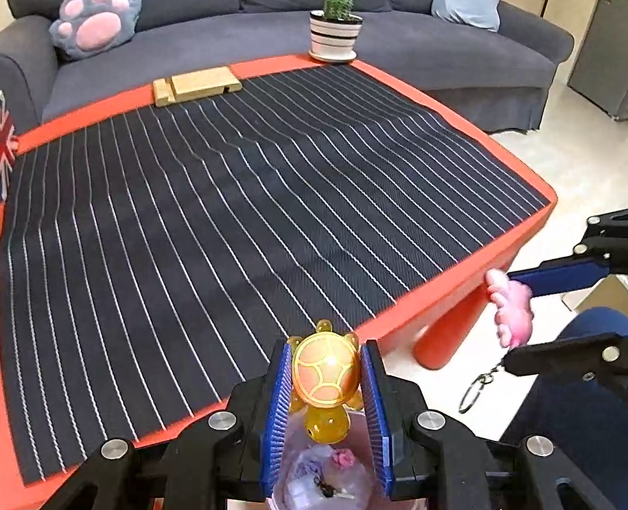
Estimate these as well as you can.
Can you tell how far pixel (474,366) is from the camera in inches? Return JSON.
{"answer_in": 28.8}
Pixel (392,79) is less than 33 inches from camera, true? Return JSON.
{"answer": true}
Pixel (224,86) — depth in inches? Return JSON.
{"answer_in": 18.4}
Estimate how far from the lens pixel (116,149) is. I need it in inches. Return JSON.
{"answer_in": 14.5}
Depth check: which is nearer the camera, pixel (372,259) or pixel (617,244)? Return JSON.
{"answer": "pixel (617,244)"}
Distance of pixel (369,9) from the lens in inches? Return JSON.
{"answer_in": 46.9}
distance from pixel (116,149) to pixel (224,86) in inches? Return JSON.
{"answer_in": 7.3}
